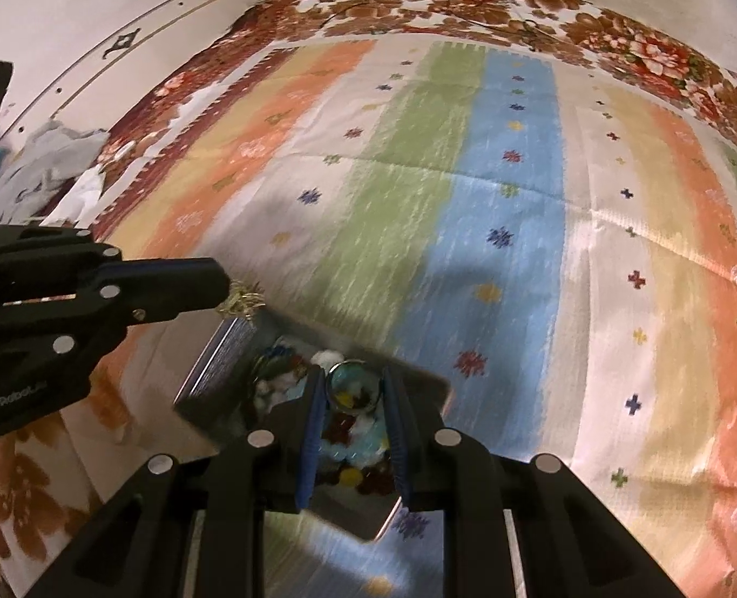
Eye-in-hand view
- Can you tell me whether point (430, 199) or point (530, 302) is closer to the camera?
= point (530, 302)
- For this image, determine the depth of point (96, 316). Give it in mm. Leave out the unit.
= 73
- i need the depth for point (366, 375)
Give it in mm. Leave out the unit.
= 214
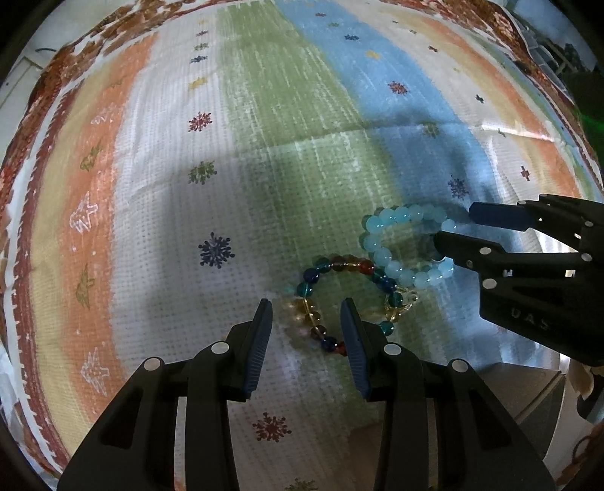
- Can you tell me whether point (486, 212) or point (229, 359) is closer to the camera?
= point (229, 359)
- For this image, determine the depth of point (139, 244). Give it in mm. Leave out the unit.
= 133
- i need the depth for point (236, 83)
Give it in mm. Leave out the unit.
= 171
